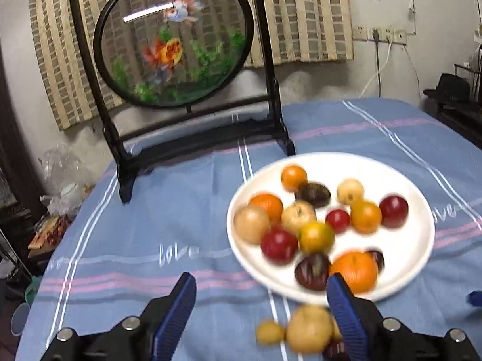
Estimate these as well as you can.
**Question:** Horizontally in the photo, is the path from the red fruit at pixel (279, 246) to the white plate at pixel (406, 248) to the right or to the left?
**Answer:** right

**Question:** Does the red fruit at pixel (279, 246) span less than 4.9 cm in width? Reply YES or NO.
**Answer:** YES

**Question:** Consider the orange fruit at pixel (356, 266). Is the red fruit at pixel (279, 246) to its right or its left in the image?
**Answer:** left

